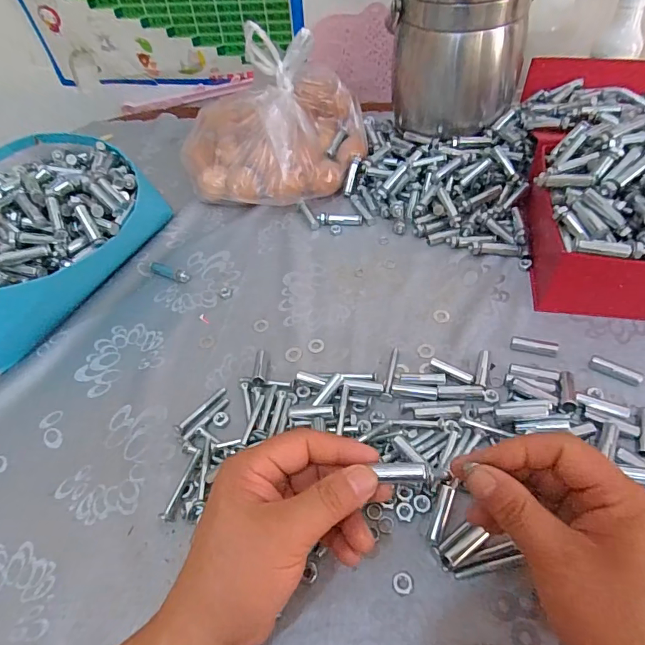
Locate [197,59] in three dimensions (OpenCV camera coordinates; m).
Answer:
(-0.211, -0.443, 0.745)

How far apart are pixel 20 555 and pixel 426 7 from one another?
66.1 centimetres

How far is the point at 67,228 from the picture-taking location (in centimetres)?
44.0

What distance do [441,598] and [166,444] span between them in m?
0.24

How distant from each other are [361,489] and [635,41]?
2.211 ft

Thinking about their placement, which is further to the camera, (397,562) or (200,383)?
(200,383)

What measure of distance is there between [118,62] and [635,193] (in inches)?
31.82

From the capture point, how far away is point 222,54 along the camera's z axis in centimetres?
73.2

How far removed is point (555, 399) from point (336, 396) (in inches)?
7.09

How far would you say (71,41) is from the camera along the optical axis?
74.4 centimetres

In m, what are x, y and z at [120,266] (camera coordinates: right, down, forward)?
(-0.241, -0.067, 0.527)

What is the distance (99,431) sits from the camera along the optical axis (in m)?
0.39

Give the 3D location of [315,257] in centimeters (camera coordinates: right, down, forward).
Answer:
(-0.8, -7.5, 51.4)

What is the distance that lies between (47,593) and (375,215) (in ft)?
1.57

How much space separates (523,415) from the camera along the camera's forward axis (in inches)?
13.76

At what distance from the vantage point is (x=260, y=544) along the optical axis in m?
0.22

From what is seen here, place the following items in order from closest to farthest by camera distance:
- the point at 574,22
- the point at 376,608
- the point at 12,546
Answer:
the point at 376,608, the point at 12,546, the point at 574,22

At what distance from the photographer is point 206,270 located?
520 mm

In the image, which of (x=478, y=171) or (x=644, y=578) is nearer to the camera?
(x=644, y=578)

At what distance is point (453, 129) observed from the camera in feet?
1.90

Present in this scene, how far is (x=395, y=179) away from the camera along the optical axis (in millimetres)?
553

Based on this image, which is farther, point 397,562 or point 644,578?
point 397,562

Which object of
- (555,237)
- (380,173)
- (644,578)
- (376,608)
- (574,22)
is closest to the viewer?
(644,578)
